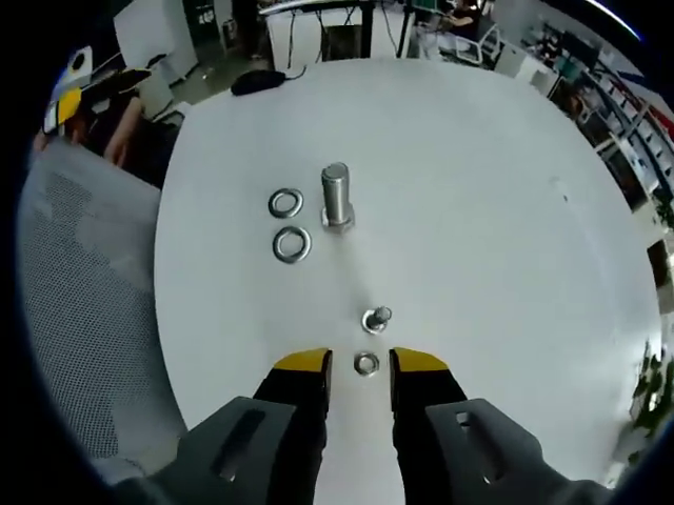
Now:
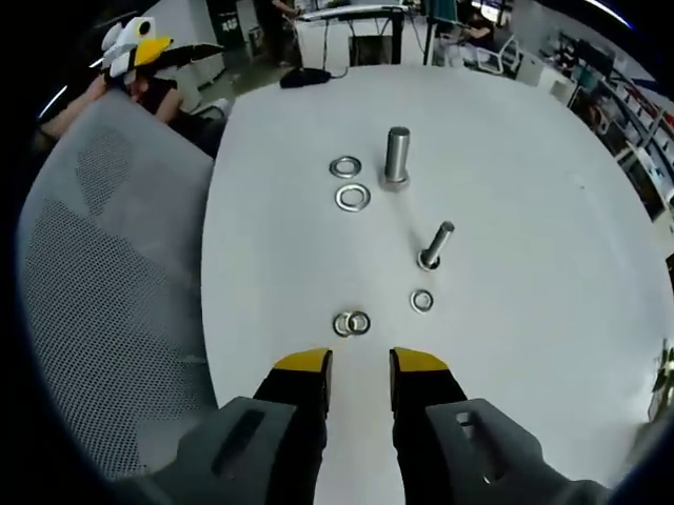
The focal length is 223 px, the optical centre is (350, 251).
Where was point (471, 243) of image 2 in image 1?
[426, 293]
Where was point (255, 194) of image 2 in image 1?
[196, 236]
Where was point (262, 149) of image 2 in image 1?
[205, 178]
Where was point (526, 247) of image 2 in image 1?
[494, 289]
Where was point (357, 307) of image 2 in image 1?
hidden
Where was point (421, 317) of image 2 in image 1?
[364, 379]
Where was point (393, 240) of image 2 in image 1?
[334, 296]
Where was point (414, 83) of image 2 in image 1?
[379, 81]
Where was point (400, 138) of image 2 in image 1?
[338, 181]
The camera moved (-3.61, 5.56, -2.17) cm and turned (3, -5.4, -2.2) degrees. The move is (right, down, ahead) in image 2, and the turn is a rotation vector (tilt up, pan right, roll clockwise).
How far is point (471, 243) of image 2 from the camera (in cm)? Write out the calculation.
Same point in image 1: (426, 293)
Lens distortion: too large to triangulate
Depth ≈ 19.2 cm
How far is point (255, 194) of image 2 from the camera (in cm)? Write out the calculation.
Same point in image 1: (196, 236)
Lens distortion: too large to triangulate
Depth ≈ 23.6 cm
